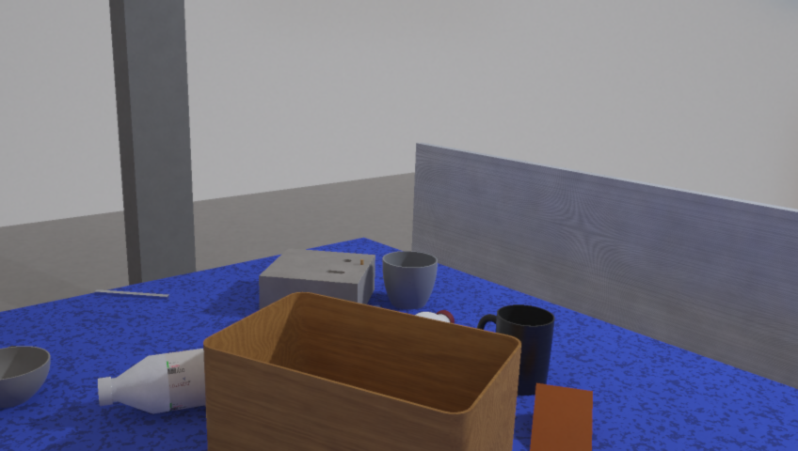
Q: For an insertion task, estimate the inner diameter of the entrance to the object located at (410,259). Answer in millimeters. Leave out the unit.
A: 85
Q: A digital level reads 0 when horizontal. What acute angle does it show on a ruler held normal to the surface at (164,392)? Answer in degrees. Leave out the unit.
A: 8
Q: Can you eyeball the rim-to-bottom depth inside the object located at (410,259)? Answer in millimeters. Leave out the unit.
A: 68
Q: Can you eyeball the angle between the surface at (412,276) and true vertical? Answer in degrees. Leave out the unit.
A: 3
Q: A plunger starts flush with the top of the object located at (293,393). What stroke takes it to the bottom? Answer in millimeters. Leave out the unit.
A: 124
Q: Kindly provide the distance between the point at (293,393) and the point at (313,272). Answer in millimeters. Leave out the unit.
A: 457
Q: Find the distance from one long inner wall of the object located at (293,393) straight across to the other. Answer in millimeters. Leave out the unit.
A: 170
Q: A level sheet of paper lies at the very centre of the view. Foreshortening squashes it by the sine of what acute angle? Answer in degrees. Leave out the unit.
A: 15
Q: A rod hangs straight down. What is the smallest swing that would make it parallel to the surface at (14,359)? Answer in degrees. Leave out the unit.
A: 16
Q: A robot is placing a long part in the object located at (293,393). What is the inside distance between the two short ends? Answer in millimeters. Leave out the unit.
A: 271
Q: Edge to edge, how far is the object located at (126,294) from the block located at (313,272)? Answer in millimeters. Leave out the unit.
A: 164
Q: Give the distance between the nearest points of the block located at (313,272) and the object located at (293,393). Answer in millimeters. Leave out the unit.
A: 215
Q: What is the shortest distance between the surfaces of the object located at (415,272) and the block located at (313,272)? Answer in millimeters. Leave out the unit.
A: 21
